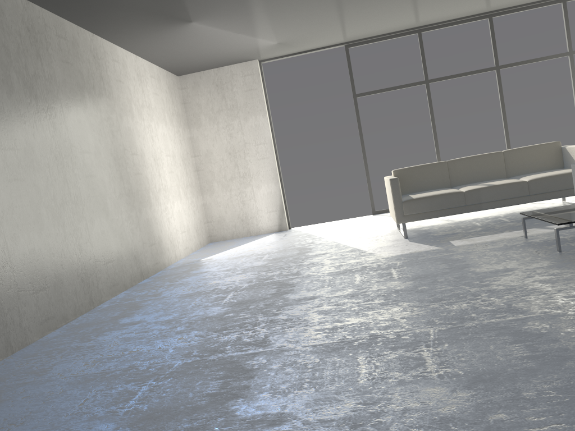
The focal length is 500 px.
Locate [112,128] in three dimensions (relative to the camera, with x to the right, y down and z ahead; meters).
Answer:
(-1.74, -0.87, 4.96)

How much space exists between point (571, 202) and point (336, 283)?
309 centimetres

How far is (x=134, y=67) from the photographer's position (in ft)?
18.9

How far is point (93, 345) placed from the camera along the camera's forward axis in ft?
9.77

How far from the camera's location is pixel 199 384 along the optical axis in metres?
2.09

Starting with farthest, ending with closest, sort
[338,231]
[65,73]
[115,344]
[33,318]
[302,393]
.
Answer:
[338,231] → [65,73] → [33,318] → [115,344] → [302,393]

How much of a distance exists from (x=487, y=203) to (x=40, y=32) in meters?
4.13

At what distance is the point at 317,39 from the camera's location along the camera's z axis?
663 centimetres

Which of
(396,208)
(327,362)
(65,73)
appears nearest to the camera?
(327,362)

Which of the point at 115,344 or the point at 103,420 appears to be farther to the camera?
the point at 115,344

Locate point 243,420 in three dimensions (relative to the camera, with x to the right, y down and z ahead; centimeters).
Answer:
(-15, 70, 171)

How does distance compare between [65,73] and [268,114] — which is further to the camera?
[268,114]

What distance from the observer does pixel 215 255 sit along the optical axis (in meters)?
6.04

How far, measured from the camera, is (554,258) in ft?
10.1

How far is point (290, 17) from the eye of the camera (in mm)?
5499

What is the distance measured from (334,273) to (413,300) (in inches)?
43.2

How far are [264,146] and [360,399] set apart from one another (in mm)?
5795

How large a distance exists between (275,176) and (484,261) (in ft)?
14.1

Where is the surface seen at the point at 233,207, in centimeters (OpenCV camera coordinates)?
(-80, -11, 739)

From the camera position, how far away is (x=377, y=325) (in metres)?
2.44

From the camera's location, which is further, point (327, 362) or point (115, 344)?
point (115, 344)

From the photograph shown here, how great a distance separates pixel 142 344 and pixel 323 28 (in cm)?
468

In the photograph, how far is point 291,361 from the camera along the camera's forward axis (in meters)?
2.16
